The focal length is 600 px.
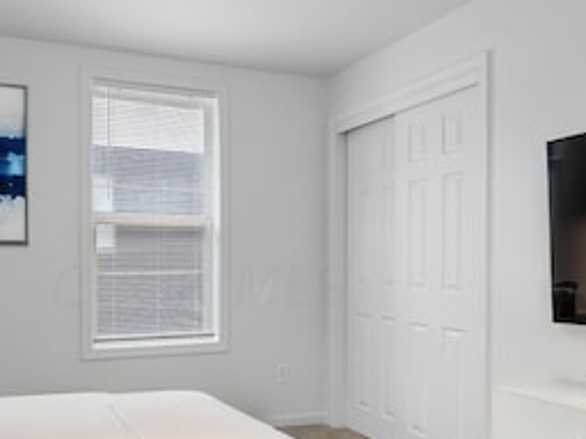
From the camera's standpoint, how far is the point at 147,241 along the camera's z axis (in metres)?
3.98

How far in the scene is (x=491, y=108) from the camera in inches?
128

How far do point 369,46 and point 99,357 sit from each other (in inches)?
103

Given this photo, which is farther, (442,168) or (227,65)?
(227,65)

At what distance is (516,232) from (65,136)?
8.53ft

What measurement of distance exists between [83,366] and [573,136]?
114 inches

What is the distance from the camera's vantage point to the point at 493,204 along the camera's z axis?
3219mm

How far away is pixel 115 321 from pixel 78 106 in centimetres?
140

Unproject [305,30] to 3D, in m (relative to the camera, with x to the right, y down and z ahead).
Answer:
(0.03, -1.08, 3.71)

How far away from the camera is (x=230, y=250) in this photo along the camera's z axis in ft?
13.6

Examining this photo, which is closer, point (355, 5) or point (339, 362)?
point (355, 5)

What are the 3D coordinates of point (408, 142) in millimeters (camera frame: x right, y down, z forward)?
(653, -436, 3860)

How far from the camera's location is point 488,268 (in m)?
3.21

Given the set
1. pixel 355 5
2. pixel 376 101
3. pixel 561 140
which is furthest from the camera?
pixel 376 101

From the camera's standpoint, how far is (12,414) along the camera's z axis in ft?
7.07

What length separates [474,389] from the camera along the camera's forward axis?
324 cm

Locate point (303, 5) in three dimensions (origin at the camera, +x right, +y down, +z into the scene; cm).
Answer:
(2, -111, 336)

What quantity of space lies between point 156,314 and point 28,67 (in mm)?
1765

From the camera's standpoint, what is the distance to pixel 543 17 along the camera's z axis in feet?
10.0

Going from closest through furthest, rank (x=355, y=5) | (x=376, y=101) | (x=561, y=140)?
(x=561, y=140)
(x=355, y=5)
(x=376, y=101)

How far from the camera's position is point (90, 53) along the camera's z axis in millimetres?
3776

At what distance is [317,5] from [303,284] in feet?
6.26

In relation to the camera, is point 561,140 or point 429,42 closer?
point 561,140
